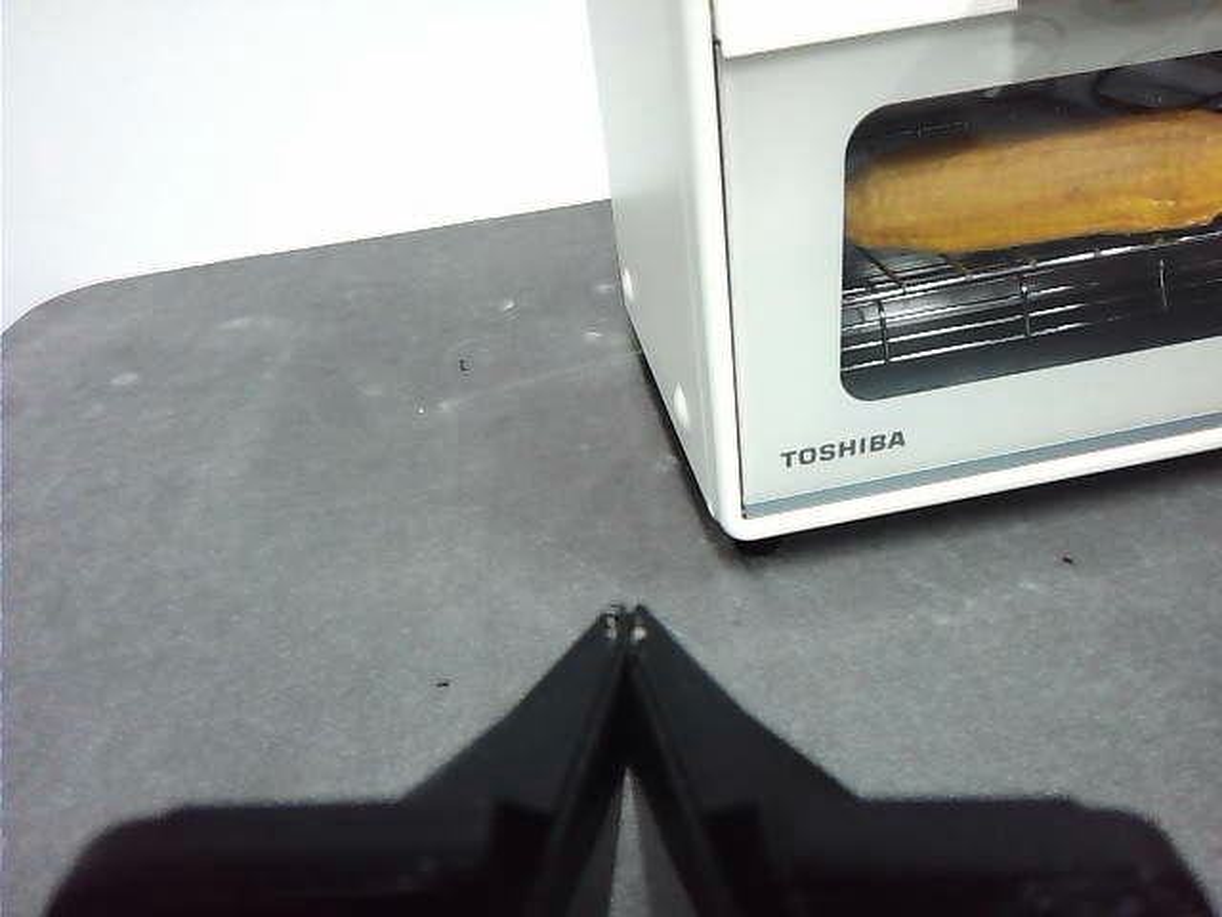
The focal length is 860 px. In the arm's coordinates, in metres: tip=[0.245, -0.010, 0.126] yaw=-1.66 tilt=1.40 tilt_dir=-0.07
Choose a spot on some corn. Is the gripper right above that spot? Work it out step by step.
Corn: pixel (1135, 172)
Spot straight below the gripper: below the picture
Gap right in the picture ≈ 0.150 m
Gap up in the picture ≈ 0.171 m
Picture right, in the arm's axes = (cos(yaw), sin(yaw)) = (cos(-1.66), sin(-1.66)) = (-0.089, -0.996)
Picture up, in the arm's axes = (-sin(yaw), cos(yaw)) = (0.996, -0.089)
Move = gap right × picture right + gap up × picture up = 0.150 × (-0.089, -0.996) + 0.171 × (0.996, -0.089) = (0.157, -0.165) m
Target = tip + move = (0.245, -0.010) + (0.157, -0.165) = (0.402, -0.175) m
Distance to move = √(0.157² + (-0.165)²) = 0.228 m
Lined up (within 0.02 m)? 0.228 ≥ 0.02, so no
